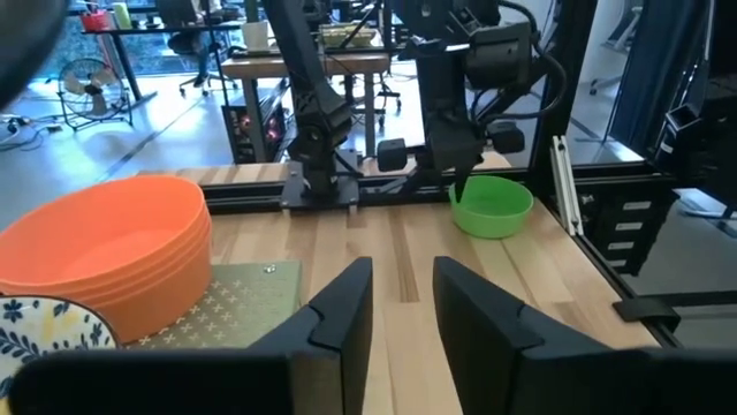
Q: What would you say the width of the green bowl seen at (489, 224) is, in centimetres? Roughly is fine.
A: 11
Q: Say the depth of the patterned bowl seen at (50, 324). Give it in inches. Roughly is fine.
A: 6
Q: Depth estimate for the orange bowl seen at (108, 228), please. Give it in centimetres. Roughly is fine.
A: 27
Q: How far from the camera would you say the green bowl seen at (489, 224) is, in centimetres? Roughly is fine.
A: 51
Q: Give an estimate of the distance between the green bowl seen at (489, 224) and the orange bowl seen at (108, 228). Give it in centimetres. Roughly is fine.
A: 43
